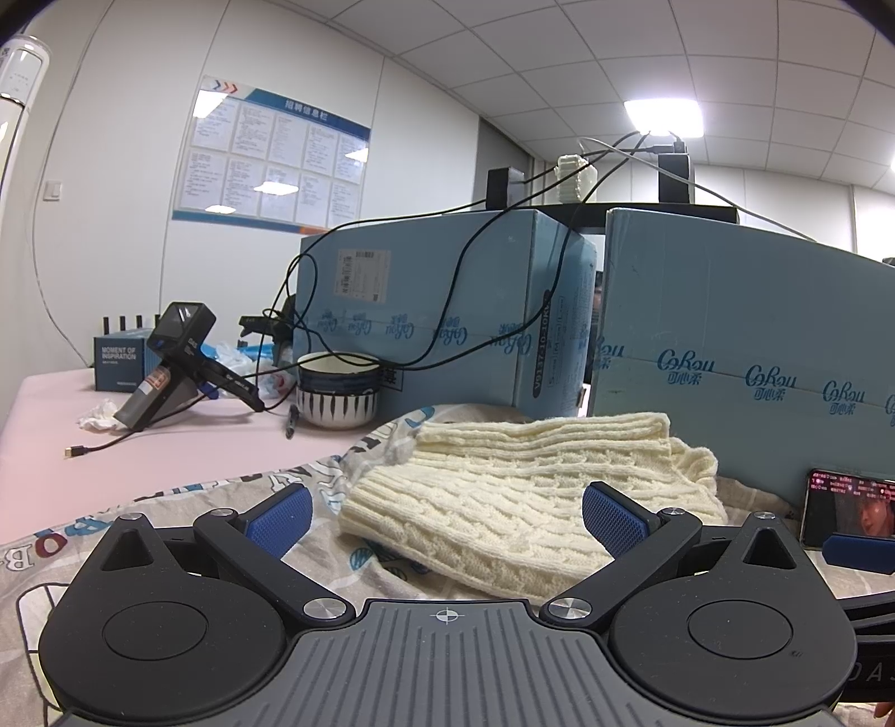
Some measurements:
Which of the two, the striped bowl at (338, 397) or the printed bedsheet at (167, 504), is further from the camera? The striped bowl.
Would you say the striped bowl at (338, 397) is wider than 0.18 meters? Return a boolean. False
